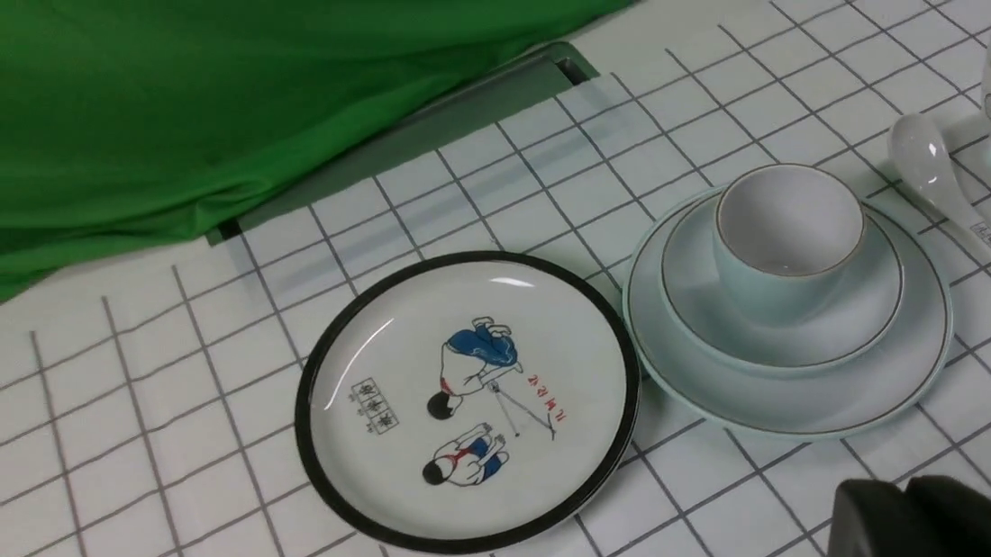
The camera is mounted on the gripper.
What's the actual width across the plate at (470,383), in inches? 7.3 inches
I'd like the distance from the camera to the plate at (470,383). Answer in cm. 46.5 centimeters
